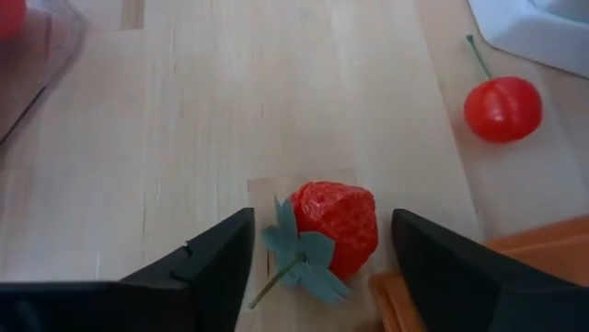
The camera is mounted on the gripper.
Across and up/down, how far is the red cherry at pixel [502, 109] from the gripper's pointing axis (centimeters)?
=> right 6.5, up 3.9
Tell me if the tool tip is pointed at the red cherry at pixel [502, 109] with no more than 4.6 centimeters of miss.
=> No
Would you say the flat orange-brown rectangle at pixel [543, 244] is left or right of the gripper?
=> right
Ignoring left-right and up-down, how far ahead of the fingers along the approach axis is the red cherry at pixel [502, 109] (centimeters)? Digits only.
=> 1.3
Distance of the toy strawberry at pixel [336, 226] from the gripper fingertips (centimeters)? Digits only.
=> 1.8
